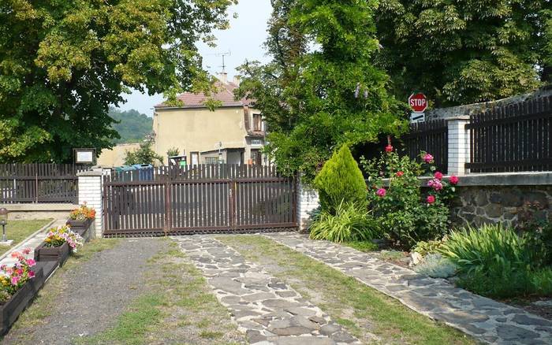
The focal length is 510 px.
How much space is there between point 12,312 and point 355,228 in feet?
25.4

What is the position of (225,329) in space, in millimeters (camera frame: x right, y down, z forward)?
(-518, 1601, 5195)

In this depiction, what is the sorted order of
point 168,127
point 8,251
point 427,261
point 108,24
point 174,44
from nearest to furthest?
point 427,261 → point 8,251 → point 108,24 → point 174,44 → point 168,127

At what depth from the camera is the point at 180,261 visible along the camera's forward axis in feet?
30.3

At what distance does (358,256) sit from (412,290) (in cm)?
276

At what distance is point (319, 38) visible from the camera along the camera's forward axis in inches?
516

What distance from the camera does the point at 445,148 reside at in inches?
405

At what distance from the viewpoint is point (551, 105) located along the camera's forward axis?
25.5 ft

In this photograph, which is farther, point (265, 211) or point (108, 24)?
point (108, 24)

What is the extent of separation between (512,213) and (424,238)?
188 cm

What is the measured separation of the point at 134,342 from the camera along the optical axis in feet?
15.8

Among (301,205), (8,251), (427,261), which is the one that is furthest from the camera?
(301,205)

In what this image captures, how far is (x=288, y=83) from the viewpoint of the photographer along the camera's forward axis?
67.3ft

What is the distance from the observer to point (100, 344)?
4.75 m

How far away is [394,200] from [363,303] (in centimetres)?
405

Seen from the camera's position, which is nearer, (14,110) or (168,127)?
(14,110)

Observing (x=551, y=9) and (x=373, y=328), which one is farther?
(x=551, y=9)

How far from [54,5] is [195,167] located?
8.15m

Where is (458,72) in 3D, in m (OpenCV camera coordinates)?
(7.26, -4.00, 20.30)

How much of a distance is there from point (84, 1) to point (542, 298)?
1595 centimetres

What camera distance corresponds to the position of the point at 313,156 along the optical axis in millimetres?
13258

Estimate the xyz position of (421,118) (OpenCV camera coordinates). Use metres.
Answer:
(3.93, -1.46, 13.80)

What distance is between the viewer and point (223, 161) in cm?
3869
